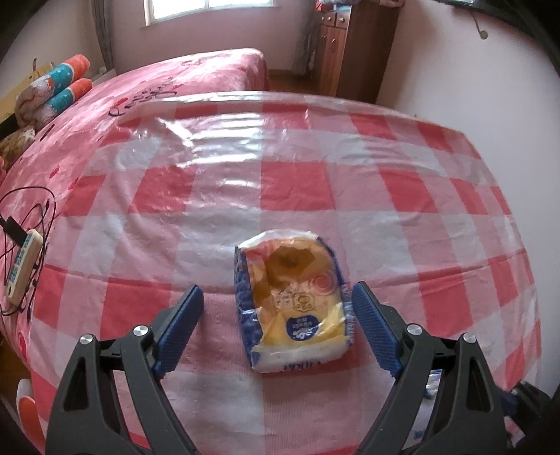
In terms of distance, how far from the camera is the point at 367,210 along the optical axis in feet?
0.53

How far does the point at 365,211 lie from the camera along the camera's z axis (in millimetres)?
161

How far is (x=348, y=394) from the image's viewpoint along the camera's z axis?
0.09 meters

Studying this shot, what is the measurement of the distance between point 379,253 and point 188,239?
13.5 centimetres

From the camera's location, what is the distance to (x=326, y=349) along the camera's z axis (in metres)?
0.10

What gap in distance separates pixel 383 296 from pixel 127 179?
239 millimetres

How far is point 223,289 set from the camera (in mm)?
124

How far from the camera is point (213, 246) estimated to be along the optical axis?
0.458 ft

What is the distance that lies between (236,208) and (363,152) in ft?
0.47

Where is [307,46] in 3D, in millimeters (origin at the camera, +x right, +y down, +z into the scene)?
(312, -1851, 1585)

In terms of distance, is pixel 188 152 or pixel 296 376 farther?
pixel 188 152

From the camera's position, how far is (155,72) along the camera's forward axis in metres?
0.81

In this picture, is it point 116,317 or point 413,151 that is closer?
point 116,317

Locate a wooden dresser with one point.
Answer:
[347, 45]

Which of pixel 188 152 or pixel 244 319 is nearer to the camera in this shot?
pixel 244 319

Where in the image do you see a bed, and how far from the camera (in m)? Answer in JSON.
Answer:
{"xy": [195, 80], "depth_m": 0.576}

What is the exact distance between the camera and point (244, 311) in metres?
0.11

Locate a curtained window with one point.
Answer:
(206, 6)

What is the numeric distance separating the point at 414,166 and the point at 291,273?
19.2 centimetres

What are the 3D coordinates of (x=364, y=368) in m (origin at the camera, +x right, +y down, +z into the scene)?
(0.052, 0.083, 0.100)
